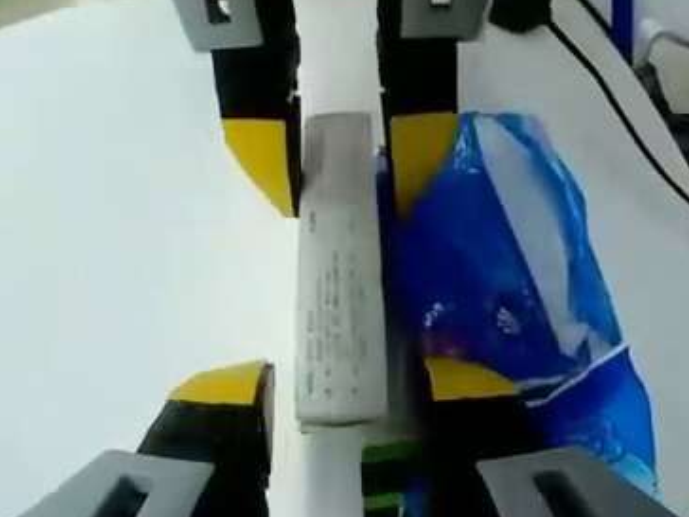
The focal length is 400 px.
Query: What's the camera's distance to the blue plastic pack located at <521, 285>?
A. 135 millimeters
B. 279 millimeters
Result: A. 135 millimeters
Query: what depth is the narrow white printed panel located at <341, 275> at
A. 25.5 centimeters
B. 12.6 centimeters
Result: B. 12.6 centimeters
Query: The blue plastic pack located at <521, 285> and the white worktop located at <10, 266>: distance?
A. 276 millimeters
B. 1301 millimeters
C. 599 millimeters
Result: A. 276 millimeters
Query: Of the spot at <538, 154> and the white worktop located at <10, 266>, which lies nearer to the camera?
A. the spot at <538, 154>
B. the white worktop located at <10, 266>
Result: A. the spot at <538, 154>
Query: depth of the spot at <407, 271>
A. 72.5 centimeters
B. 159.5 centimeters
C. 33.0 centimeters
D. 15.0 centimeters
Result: D. 15.0 centimeters
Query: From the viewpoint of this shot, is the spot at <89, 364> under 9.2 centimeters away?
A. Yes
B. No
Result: B. No
